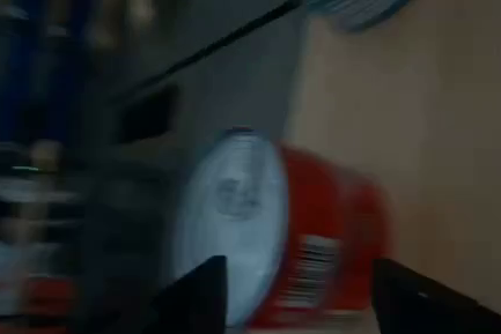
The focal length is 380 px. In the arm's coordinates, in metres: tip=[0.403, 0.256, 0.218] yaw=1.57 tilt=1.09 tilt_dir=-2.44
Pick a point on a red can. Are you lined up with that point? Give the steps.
Red can: at (294, 237)
Spot straight below the gripper: (422, 298)
Offset right in the image ≈ -0.009 m
Offset up in the image ≈ 0.015 m
Image right, in the arm's axes = (cos(yaw), sin(yaw)) = (cos(1.57), sin(1.57)) = (0.001, 1.000)
Image up, in the arm's axes = (-sin(yaw), cos(yaw)) = (-1.000, 0.001)
Move = offset right × image right + offset up × image up = -0.009 × (0.001, 1.000) + 0.015 × (-1.000, 0.001) = (-0.015, -0.009) m
Goal = tip + move = (0.403, 0.256) + (-0.015, -0.009) = (0.388, 0.247) m
Distance to move = √((-0.015)² + (-0.009)²) = 0.017 m
Lined up (within 0.02 m)? 0.017 < 0.02, so yes
